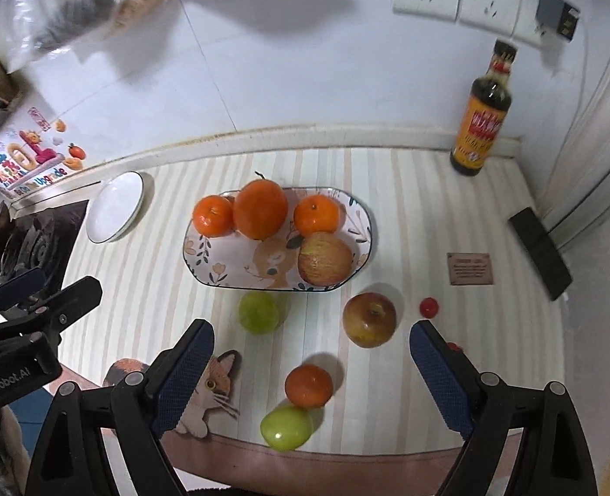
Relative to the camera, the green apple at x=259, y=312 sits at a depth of 30.5 centimetres.
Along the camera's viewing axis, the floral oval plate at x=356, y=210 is 37.1 centimetres out.
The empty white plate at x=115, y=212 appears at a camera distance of 47.8 centimetres.
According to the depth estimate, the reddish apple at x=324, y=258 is 30.0 centimetres from the camera.
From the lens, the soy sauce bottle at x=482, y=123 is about 29.3 centimetres away.
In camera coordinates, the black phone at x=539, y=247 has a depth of 31.4 centimetres.
